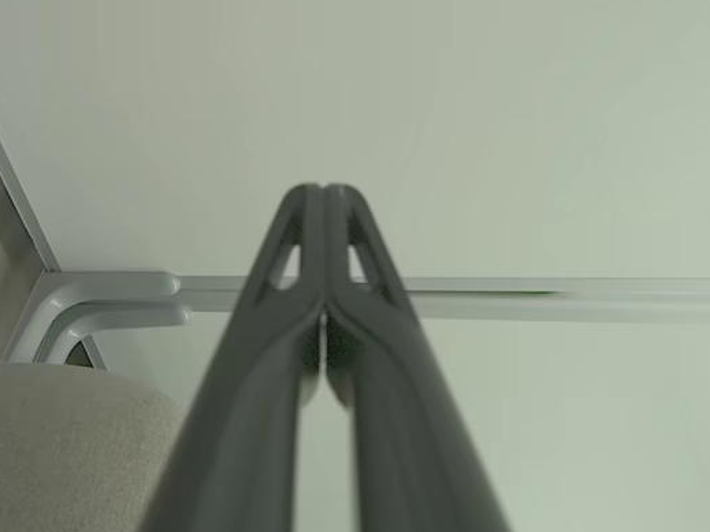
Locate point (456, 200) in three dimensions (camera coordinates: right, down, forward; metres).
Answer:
(0.115, -0.076, 0.770)

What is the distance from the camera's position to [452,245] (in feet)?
2.672

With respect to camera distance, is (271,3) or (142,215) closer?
(271,3)

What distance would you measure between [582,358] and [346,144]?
1.477 feet

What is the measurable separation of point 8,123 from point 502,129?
542mm

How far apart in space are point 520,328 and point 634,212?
208 millimetres

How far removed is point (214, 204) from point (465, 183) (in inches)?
11.47

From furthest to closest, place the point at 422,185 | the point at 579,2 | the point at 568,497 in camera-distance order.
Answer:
the point at 568,497 > the point at 422,185 > the point at 579,2

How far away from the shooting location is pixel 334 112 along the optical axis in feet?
2.288

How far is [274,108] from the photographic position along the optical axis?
2.281 feet

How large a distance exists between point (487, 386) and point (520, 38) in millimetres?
504

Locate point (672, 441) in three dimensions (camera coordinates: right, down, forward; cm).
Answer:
(46.9, 25.8, 103.4)

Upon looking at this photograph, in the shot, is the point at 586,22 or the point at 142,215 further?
the point at 142,215

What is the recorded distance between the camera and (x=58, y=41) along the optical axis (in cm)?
64.4

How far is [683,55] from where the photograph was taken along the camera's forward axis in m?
0.652

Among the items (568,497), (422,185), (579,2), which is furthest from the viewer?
(568,497)

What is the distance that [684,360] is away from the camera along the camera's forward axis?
92.1cm

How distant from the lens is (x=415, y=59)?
0.657 metres

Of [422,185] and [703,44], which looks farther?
[422,185]

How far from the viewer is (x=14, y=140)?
720 mm

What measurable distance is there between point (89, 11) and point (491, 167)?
45.1 centimetres

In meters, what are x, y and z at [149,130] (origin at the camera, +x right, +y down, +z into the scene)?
(-0.225, -0.150, 0.711)

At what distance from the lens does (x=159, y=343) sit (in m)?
0.907
